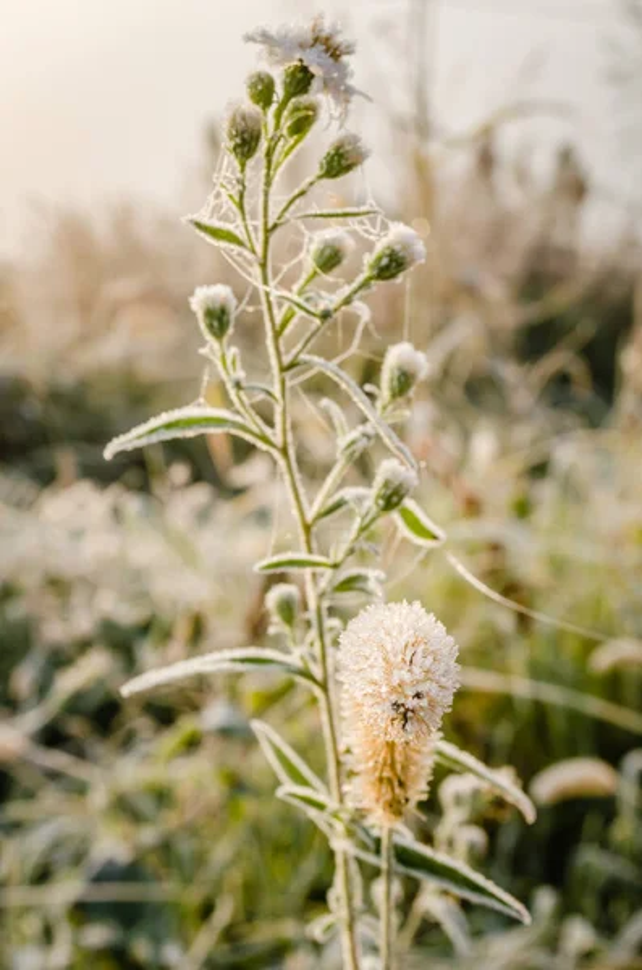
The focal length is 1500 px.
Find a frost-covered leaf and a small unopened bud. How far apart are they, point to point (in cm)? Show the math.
Frost-covered leaf: at (219, 668), depth ≈ 30.8 cm
Small unopened bud: at (244, 133), depth ≈ 29.5 cm
Difference across the image ≈ 10.7 cm
Depth difference = 30.8 − 29.5 = 1.3 cm
Total distance = √(difference across the image² + depth difference²) = √(10.7² + 1.3²) = 10.8 cm
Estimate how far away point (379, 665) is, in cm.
24.6
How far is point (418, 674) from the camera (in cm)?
24.4
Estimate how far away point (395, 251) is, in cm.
30.4
